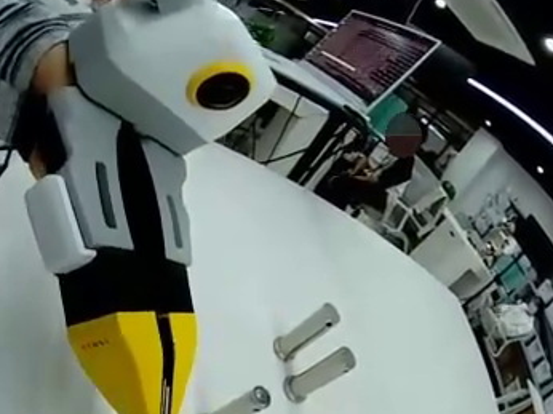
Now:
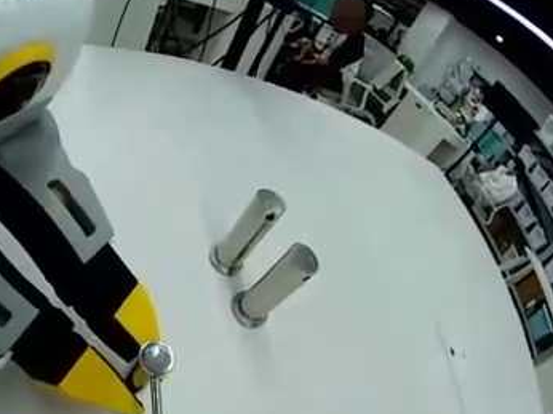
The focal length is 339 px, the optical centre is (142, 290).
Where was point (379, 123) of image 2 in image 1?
[411, 247]
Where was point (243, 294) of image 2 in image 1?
[293, 378]
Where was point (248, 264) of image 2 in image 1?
[300, 357]
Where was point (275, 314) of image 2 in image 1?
[314, 395]
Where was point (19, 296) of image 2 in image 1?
moved
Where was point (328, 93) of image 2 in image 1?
[371, 211]
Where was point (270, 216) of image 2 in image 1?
[329, 324]
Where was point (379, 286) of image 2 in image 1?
[388, 393]
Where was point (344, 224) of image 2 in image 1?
[369, 339]
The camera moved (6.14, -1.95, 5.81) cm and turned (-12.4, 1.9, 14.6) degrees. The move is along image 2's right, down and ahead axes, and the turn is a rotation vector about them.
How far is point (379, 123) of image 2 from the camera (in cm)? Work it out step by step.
In image 1: (411, 247)
Lens distortion: too large to triangulate
Depth ≈ 252.1 cm
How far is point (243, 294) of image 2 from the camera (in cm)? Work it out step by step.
In image 1: (293, 378)
Lens distortion: too large to triangulate
Depth ≈ 21.3 cm
